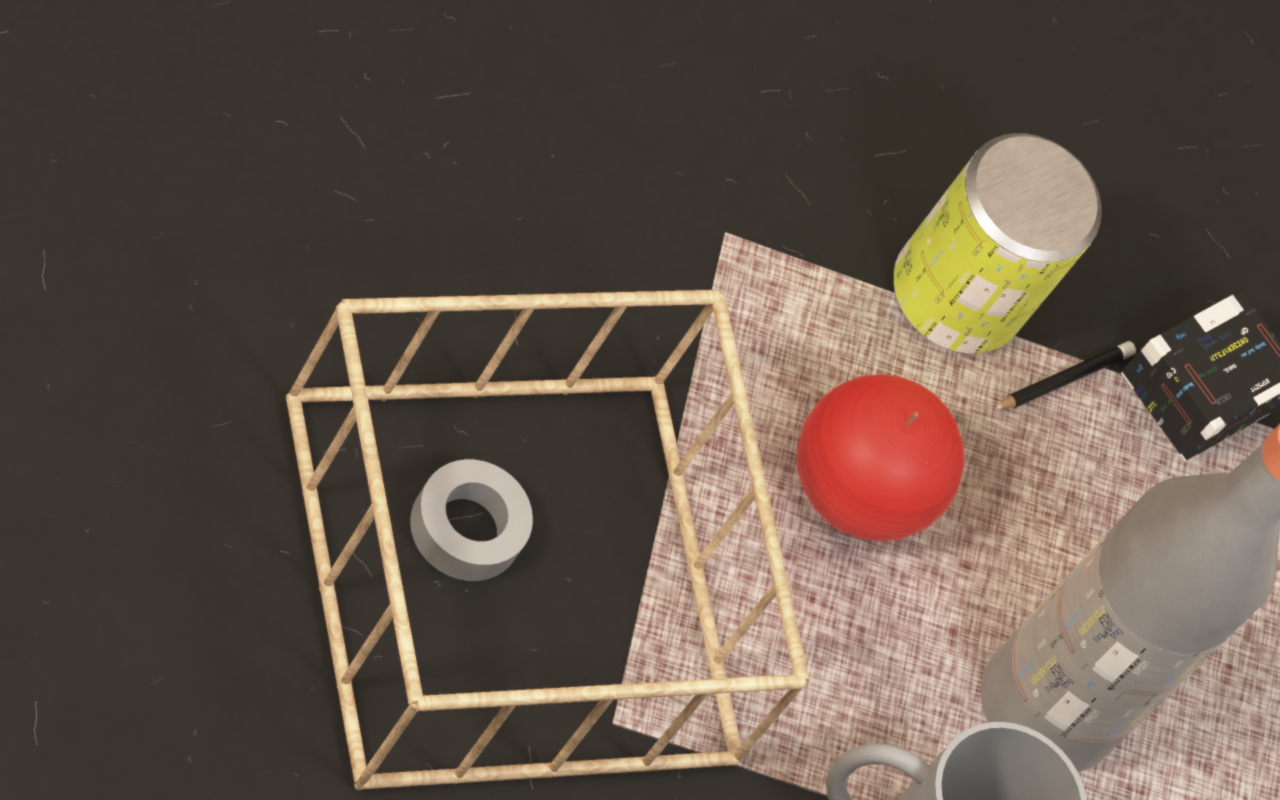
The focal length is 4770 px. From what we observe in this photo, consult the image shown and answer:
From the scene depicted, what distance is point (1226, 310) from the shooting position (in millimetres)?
2496

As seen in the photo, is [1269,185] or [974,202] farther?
[1269,185]

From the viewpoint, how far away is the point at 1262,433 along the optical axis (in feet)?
8.256

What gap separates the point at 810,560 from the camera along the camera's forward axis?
239.2cm

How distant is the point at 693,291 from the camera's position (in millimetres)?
2319

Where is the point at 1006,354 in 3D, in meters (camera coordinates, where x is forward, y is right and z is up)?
(2.487, 0.191, 0.024)

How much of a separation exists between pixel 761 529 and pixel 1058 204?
22.2 cm

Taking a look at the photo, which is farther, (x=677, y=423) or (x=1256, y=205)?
(x=1256, y=205)

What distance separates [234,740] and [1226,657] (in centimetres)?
53.1

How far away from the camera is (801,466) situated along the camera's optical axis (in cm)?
237.5

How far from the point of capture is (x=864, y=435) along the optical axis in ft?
7.707

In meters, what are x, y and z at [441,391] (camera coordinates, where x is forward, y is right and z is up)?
(2.360, -0.098, 0.004)

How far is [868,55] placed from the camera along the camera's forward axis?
2548 millimetres

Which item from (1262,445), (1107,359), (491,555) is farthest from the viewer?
(1107,359)

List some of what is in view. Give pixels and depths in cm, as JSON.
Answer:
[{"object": "can", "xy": [997, 243], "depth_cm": 238.6}]

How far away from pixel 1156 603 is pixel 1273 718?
23.6cm

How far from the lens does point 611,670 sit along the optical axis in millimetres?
2329

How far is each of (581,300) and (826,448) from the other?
15.3cm
